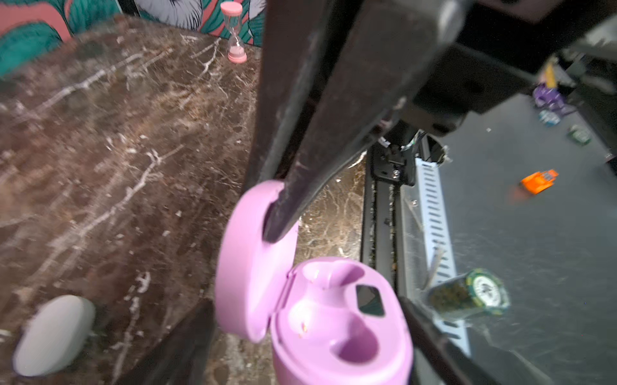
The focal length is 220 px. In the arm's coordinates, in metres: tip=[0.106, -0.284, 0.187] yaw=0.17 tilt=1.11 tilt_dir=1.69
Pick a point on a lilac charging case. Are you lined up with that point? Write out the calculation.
Lilac charging case: at (333, 344)
Where the gripper would land if it went straight down: (300, 310)
Error right in the picture ≈ 0.006 m
Error up in the picture ≈ -0.013 m
Picture right, in the arm's axes = (cos(yaw), sin(yaw)) = (cos(0.17), sin(0.17)) = (0.986, 0.169)
Picture up, in the arm's axes = (-sin(yaw), cos(yaw)) = (-0.169, 0.986)
Move = error right · picture right + error up · picture up = 0.006 · (0.986, 0.169) + (-0.013) · (-0.169, 0.986) = (0.008, -0.012) m
New position = tip + move = (0.106, -0.284) + (0.008, -0.012) = (0.114, -0.296) m
Distance to move = √(0.008² + (-0.012)²) = 0.014 m
Lined up (within 0.02 m)? 0.014 < 0.02, so yes
